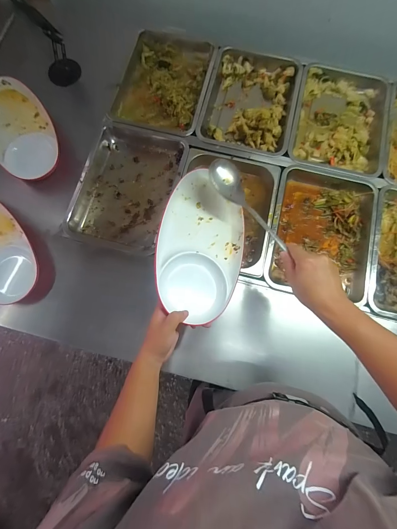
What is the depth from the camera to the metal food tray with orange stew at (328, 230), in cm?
67.2
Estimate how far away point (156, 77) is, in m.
0.743
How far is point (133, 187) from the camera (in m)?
0.675
